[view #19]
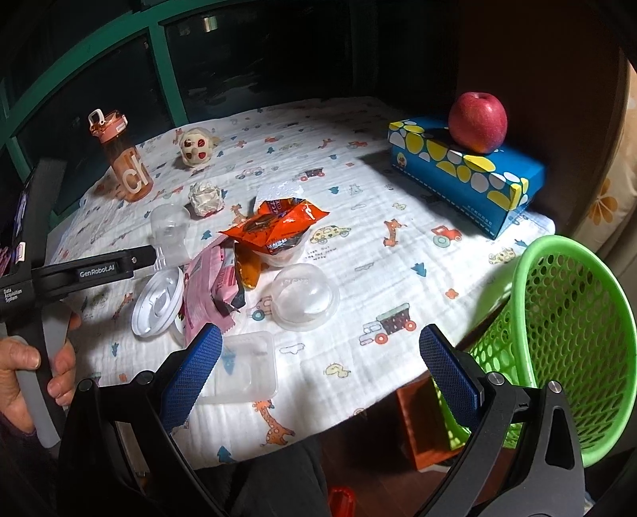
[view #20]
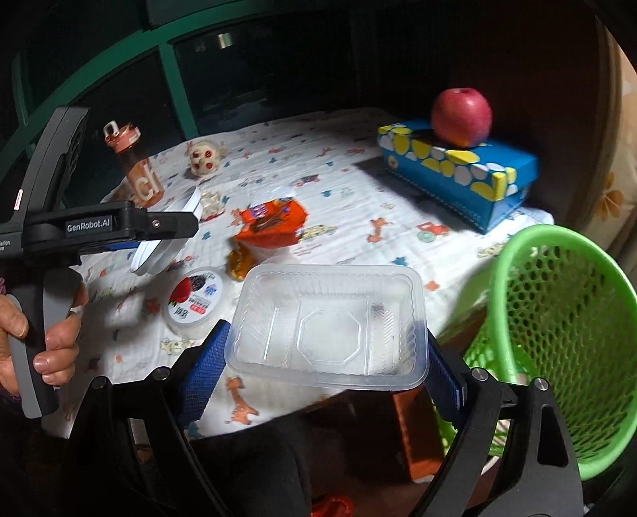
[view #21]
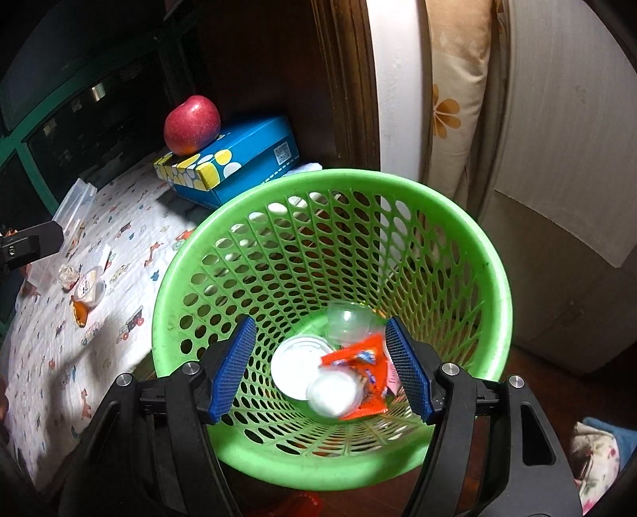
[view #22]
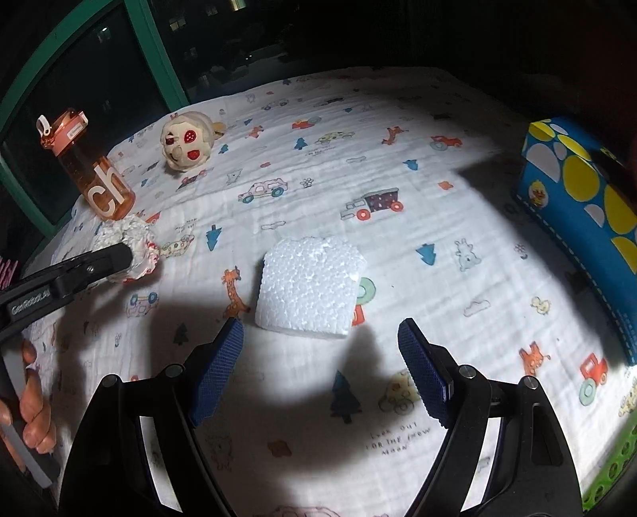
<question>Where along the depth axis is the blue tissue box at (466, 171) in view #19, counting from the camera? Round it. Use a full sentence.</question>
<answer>The z-distance from the camera to the blue tissue box at (466, 171) in view #19 is 25 cm.</answer>
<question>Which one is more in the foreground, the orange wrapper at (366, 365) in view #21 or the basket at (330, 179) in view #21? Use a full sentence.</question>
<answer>Of the orange wrapper at (366, 365) in view #21 and the basket at (330, 179) in view #21, the lower depth value goes to the basket.</answer>
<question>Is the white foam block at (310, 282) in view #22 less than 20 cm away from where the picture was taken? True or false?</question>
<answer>true</answer>
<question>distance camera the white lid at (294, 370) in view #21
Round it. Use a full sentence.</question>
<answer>The picture puts the white lid at (294, 370) in view #21 at a depth of 30 cm.</answer>
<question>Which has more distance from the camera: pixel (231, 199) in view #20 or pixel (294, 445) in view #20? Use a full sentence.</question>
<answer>From the camera's viewpoint, the farther of pixel (294, 445) in view #20 and pixel (231, 199) in view #20 is pixel (231, 199) in view #20.</answer>
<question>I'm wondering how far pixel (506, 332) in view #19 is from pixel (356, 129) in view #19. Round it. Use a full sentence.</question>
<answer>Pixel (506, 332) in view #19 lies at a distance from pixel (356, 129) in view #19 of about 51 cm.</answer>
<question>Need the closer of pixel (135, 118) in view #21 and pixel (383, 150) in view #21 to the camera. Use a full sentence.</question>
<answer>In the comparison between pixel (135, 118) in view #21 and pixel (383, 150) in view #21, the closer to the camera is pixel (383, 150) in view #21.</answer>
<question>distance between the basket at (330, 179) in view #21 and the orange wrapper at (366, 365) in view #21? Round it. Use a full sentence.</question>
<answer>The segment joining the basket at (330, 179) in view #21 and the orange wrapper at (366, 365) in view #21 has a length of 23 cm.</answer>
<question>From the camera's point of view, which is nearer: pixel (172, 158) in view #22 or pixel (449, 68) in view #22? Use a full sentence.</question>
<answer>Between pixel (172, 158) in view #22 and pixel (449, 68) in view #22, the one closer to the camera is pixel (172, 158) in view #22.</answer>
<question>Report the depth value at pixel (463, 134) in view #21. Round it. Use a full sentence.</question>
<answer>The estimated depth of pixel (463, 134) in view #21 from the camera is 42 cm.</answer>
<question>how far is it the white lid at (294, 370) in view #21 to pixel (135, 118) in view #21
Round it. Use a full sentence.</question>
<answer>Taking depth into account, the white lid at (294, 370) in view #21 and pixel (135, 118) in view #21 are 92 cm apart.</answer>
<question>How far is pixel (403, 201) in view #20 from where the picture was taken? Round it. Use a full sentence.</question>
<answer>The estimated depth of pixel (403, 201) in view #20 from the camera is 34 cm.</answer>
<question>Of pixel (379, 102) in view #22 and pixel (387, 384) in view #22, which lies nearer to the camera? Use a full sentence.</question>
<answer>In the comparison between pixel (379, 102) in view #22 and pixel (387, 384) in view #22, the closer to the camera is pixel (387, 384) in view #22.</answer>
